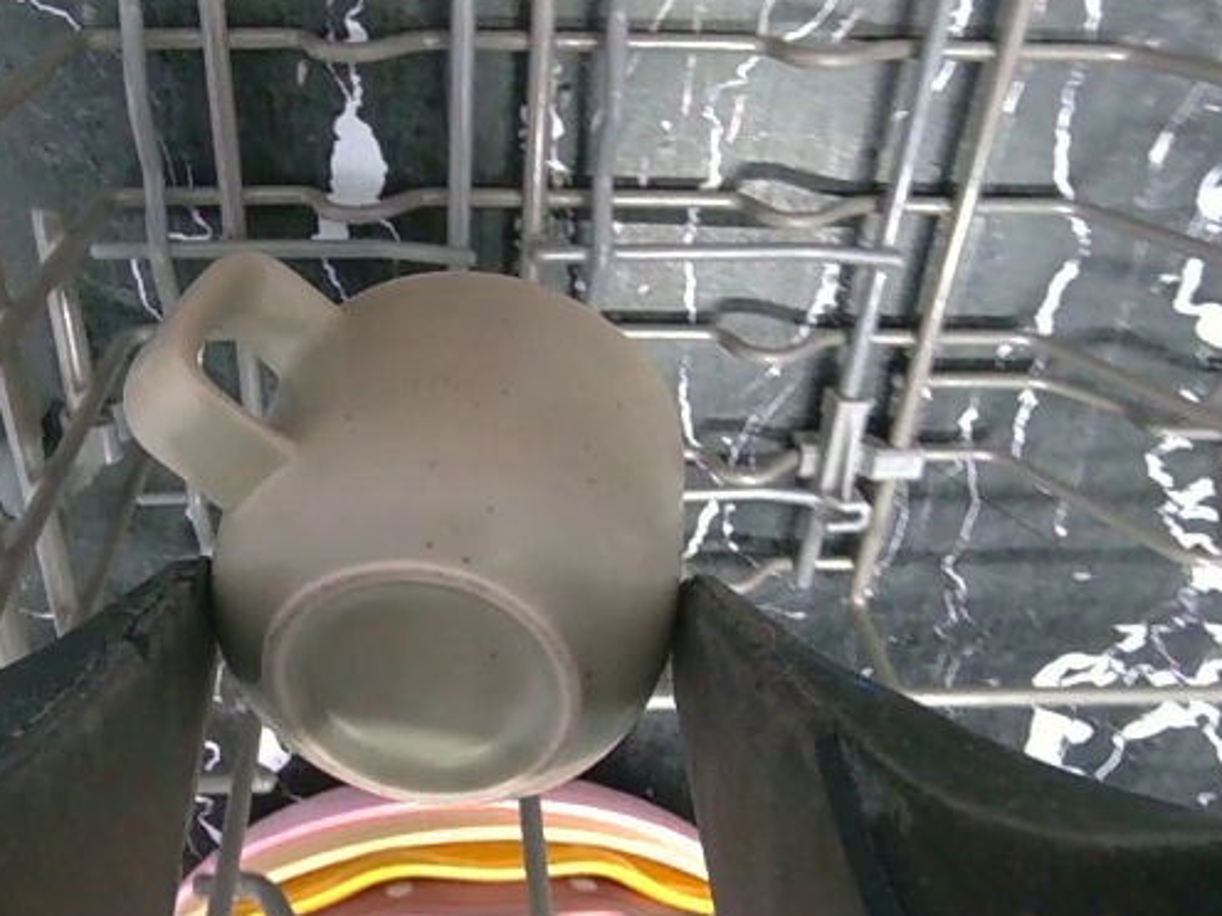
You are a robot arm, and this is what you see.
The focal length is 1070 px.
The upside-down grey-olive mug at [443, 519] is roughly six centimetres across.
